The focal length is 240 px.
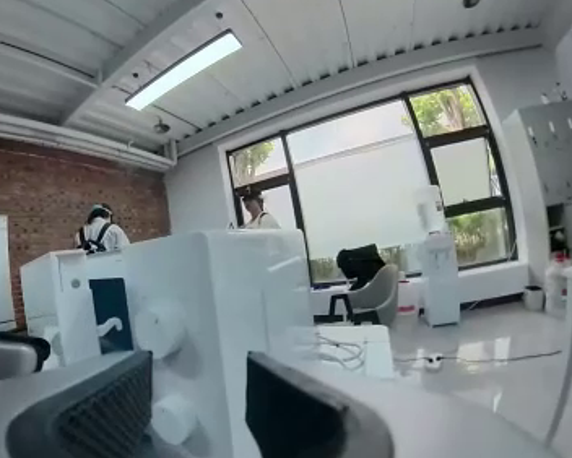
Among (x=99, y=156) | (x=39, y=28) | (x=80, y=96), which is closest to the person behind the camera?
(x=39, y=28)

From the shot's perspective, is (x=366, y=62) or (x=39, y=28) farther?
(x=366, y=62)

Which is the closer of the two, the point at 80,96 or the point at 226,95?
the point at 80,96

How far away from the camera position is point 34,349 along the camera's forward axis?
0.10 metres

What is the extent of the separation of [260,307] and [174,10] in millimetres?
2090

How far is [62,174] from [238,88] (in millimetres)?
2305

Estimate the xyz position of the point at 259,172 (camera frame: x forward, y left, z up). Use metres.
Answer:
(3.460, 0.355, 0.792)

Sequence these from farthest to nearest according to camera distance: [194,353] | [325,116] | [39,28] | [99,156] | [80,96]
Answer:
[325,116], [99,156], [80,96], [39,28], [194,353]

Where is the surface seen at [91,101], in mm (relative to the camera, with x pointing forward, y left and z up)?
(1668, 1730, 1269)

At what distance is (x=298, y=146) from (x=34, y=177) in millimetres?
3252

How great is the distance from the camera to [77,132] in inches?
72.16

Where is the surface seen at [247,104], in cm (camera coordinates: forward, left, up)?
(301.5, 41.7, 161.9)

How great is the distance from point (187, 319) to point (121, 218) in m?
3.30

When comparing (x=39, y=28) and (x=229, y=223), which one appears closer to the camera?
(x=39, y=28)

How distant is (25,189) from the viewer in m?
1.52

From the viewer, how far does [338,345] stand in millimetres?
541

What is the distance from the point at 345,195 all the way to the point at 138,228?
2.80 meters

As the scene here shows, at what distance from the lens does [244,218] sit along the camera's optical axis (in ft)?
11.48

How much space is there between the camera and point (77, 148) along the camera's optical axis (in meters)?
2.01

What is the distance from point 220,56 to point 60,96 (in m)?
1.70

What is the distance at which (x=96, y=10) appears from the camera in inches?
40.88

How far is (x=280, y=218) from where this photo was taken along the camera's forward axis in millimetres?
3356

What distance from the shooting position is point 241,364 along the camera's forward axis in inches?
6.68
